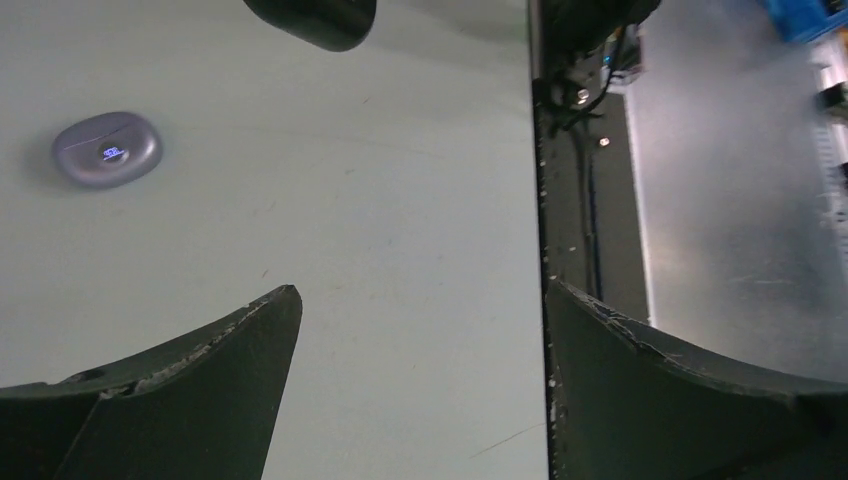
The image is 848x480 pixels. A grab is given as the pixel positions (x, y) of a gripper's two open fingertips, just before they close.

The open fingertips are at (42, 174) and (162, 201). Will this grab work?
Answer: No

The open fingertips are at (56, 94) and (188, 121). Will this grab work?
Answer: No

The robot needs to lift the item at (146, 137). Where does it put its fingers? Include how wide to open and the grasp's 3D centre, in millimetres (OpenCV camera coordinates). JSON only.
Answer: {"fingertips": [[56, 182], [163, 125]], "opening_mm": 77, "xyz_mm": [-225, -63, 305]}

